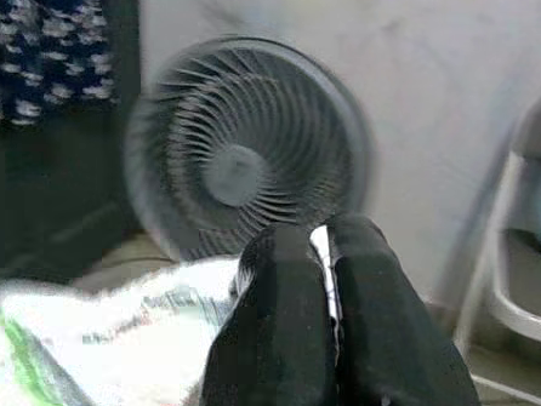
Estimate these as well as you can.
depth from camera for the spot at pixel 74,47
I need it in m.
Around 1.031 m.
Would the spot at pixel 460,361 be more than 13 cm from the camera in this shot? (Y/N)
N.
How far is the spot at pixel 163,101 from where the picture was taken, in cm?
Around 50.8 cm.
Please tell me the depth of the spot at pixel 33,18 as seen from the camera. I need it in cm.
Around 88.7 cm.
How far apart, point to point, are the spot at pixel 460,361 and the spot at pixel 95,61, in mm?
Around 1130 mm.
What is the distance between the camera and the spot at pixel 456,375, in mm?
Around 62 mm.
